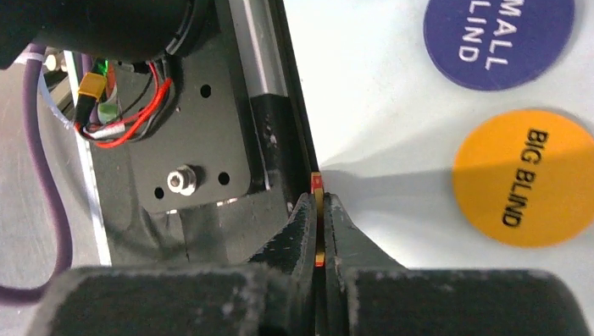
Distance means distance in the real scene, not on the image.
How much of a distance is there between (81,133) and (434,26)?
0.175m

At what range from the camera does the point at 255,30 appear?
165 mm

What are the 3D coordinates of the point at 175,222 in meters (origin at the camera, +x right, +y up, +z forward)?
(-0.061, -0.027, 0.190)

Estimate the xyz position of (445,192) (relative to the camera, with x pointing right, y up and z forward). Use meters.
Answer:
(0.056, -0.009, 0.135)

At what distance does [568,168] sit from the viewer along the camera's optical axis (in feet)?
0.375

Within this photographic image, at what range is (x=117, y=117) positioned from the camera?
19.2 centimetres

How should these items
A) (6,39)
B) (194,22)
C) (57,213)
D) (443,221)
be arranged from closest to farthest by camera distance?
(6,39) → (443,221) → (194,22) → (57,213)

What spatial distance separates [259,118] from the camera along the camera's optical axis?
165 millimetres

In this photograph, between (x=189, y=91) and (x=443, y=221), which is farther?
(x=189, y=91)

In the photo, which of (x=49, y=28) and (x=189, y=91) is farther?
(x=189, y=91)

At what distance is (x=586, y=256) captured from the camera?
4.55 inches

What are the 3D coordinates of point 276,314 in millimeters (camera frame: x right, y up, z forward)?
(-2, -14, 36)

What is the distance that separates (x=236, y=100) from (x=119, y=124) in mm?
69

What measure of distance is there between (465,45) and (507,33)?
0.014 metres

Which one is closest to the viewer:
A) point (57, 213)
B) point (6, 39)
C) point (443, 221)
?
point (6, 39)

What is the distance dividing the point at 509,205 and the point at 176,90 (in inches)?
5.86

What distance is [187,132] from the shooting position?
0.568ft

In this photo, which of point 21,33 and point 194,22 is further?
point 194,22

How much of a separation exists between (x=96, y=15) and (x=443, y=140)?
5.15 inches

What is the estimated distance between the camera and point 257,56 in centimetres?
16.5

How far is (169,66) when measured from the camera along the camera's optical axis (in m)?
0.171

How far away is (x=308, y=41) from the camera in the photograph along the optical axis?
15.4 centimetres
